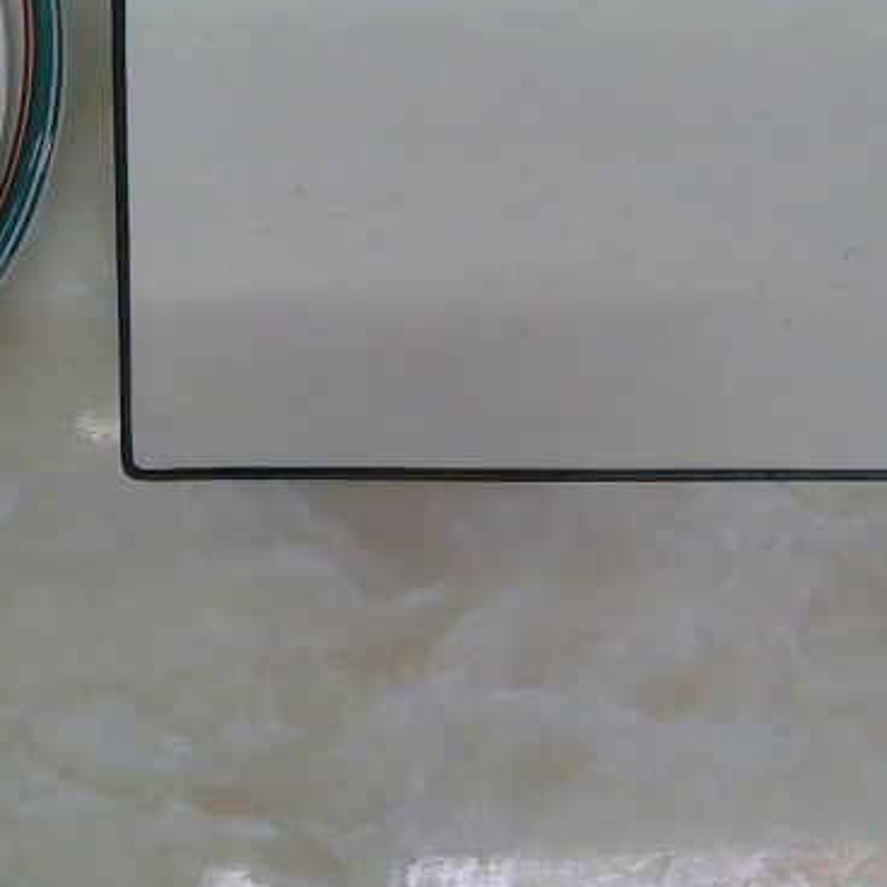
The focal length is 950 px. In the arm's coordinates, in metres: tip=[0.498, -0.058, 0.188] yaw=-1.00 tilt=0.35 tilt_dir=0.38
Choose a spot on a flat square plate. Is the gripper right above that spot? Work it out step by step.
Flat square plate: pixel (553, 172)
Spot straight below the gripper: (392, 498)
Offset right in the image: about 0.042 m
Offset up in the image: about 0.087 m
Image right, in the arm's axes = (cos(yaw), sin(yaw)) = (cos(-1.00), sin(-1.00)) = (0.540, -0.841)
Image up, in the arm's axes = (-sin(yaw), cos(yaw)) = (0.841, 0.540)
Move = offset right * image right + offset up * image up = 0.042 * (0.540, -0.841) + 0.087 * (0.841, 0.540) = (0.096, 0.012) m
Goal = tip + move = (0.498, -0.058) + (0.096, 0.012) = (0.594, -0.046) m
Length of the move = sqrt(0.096^2 + 0.012^2) = 0.097 m
Lined up (within 0.02 m)? 0.097 >= 0.02, so no
